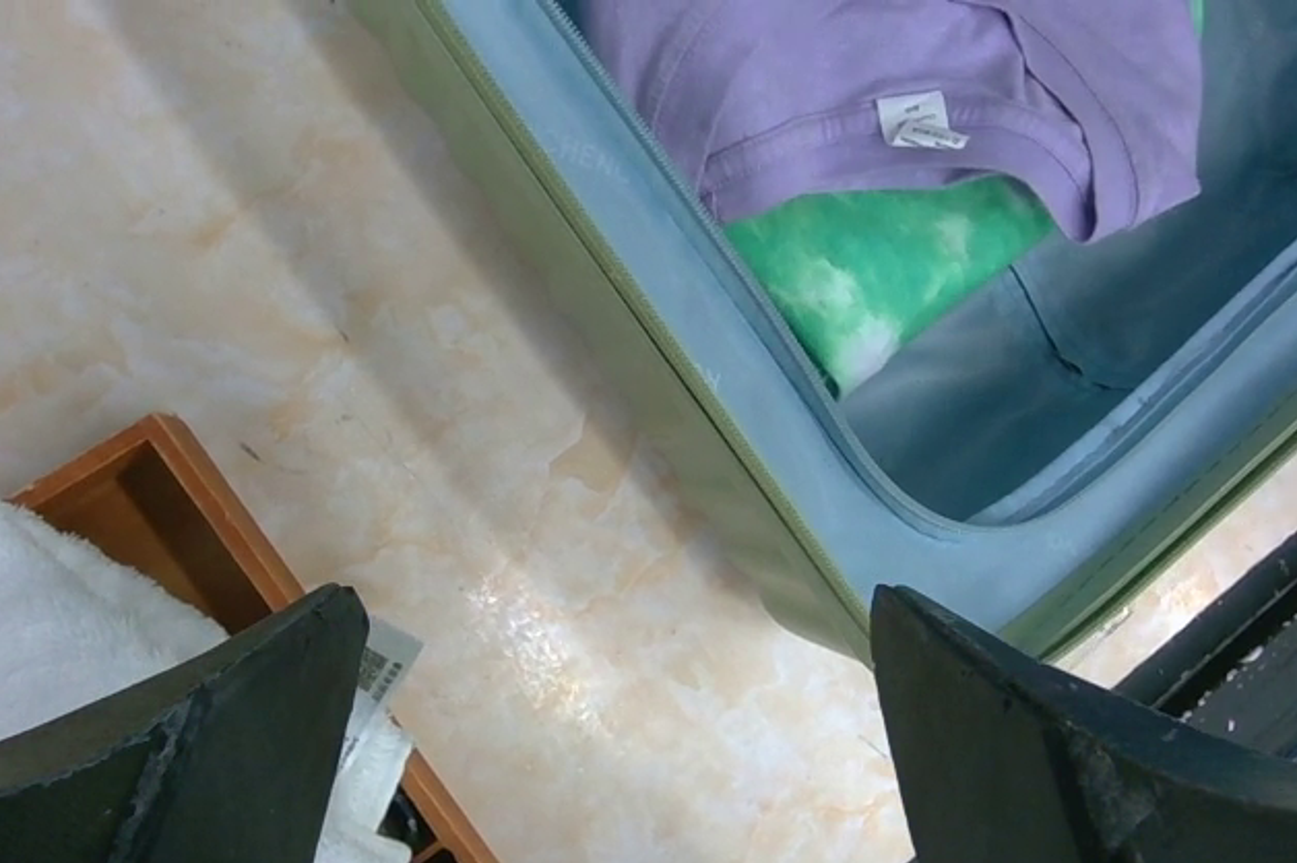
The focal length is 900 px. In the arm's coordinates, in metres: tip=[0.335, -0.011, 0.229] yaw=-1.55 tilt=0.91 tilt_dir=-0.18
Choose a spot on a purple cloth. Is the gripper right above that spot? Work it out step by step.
Purple cloth: at (754, 77)
Spot straight below the gripper: (482, 550)
Error right in the picture ~ 0.087 m
Error up in the picture ~ 0.168 m
Picture right, in the arm's axes = (cos(yaw), sin(yaw)) = (cos(-1.55), sin(-1.55)) = (0.021, -1.000)
Picture up, in the arm's axes = (-sin(yaw), cos(yaw)) = (1.000, 0.021)
Move = error right * picture right + error up * picture up = 0.087 * (0.021, -1.000) + 0.168 * (1.000, 0.021) = (0.170, -0.083) m
Target = tip + move = (0.335, -0.011) + (0.170, -0.083) = (0.505, -0.094) m
Length of the move = sqrt(0.170**2 + (-0.083)**2) = 0.189 m
Lined up (within 0.02 m)? 0.189 >= 0.02, so no
